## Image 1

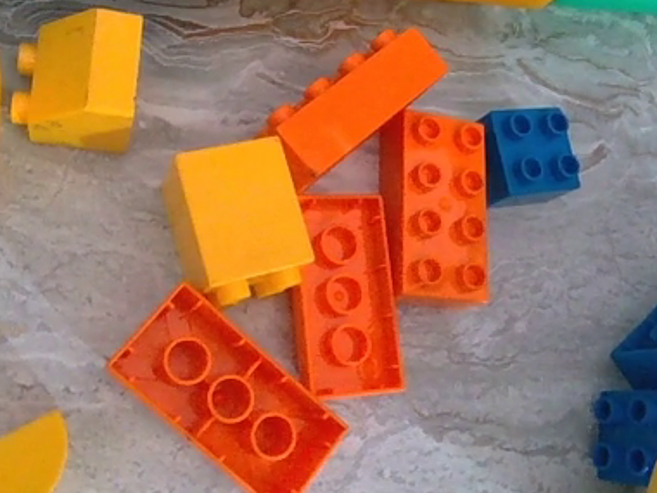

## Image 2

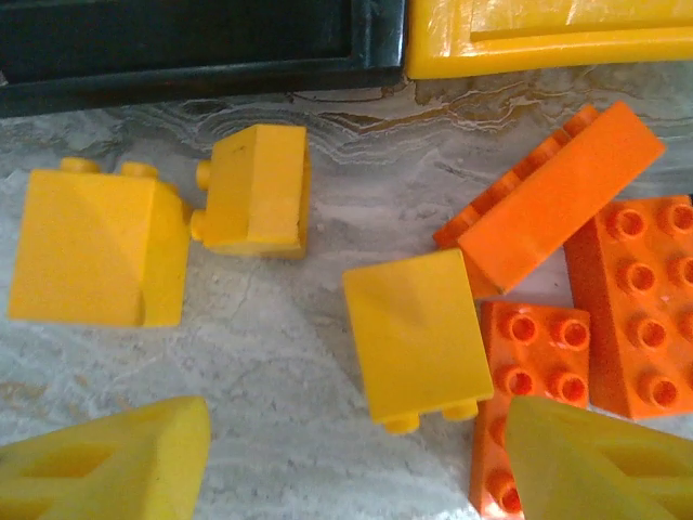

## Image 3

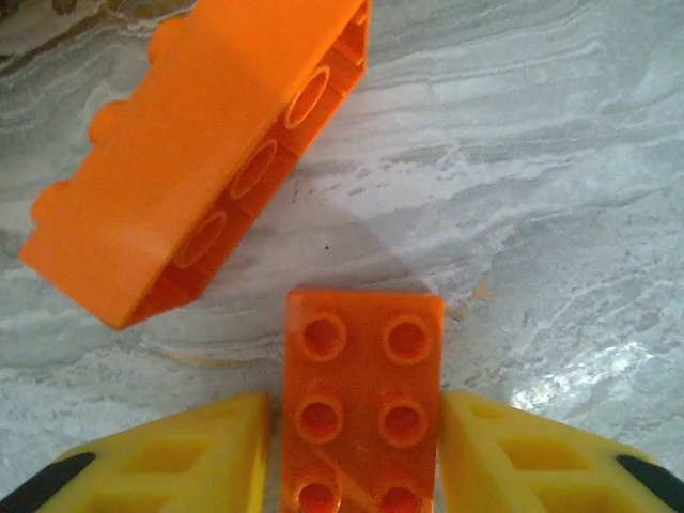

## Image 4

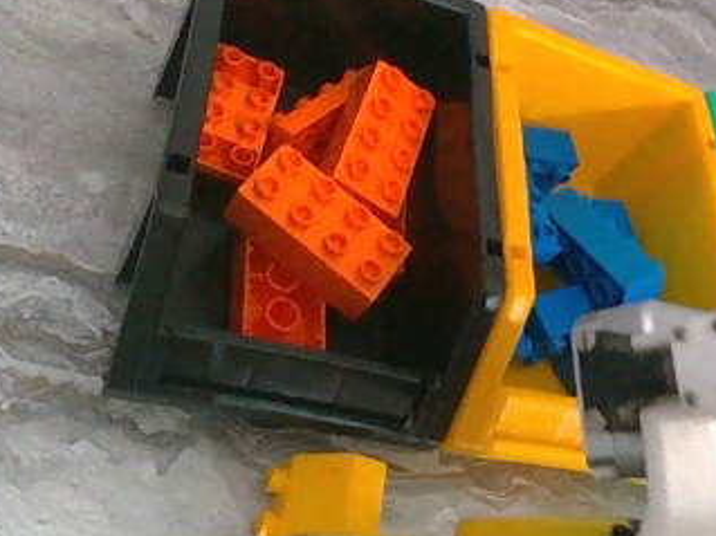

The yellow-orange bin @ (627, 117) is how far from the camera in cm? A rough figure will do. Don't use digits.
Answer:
forty-one centimetres
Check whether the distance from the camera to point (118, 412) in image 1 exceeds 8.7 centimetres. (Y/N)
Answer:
Y
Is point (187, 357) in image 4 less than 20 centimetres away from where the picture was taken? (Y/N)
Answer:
N
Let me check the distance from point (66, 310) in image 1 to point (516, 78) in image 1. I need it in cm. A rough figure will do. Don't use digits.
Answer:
nineteen centimetres
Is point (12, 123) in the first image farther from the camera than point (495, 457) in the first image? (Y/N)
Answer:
N
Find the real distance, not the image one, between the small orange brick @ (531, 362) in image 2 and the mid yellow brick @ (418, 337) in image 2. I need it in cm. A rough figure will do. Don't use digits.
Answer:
four centimetres
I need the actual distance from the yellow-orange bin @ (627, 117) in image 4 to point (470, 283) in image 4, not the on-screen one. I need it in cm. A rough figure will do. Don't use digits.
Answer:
sixteen centimetres
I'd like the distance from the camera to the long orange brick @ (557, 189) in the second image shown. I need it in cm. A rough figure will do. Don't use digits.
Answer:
eleven centimetres
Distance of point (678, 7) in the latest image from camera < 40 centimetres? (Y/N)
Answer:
N
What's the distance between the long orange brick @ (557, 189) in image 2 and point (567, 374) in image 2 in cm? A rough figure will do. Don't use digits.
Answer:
five centimetres
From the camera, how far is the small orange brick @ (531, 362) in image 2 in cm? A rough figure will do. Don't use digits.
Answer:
thirteen centimetres
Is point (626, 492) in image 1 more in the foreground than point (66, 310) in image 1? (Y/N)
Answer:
N
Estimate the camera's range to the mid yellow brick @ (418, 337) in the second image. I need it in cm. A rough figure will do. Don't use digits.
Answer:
eleven centimetres
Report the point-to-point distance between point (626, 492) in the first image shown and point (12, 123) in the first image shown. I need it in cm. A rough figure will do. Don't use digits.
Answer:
twenty-five centimetres
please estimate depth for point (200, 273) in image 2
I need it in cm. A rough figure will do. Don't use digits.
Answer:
fourteen centimetres
